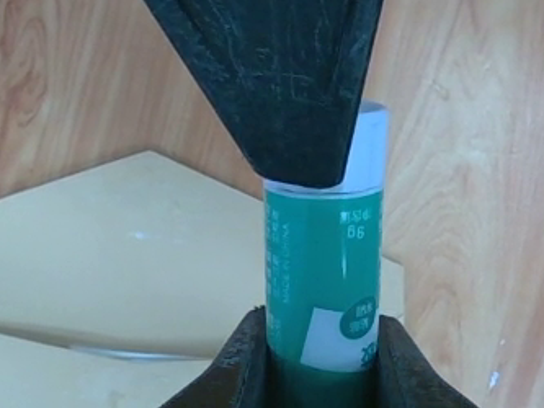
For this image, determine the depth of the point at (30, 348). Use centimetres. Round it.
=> About 31 centimetres.
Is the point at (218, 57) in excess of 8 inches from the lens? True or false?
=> False.
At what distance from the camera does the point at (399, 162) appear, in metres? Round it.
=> About 0.29 metres.
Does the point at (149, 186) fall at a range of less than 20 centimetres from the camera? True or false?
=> False.
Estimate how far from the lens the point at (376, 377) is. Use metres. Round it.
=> About 0.12 metres.
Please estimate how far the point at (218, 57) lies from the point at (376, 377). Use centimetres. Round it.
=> About 6 centimetres.
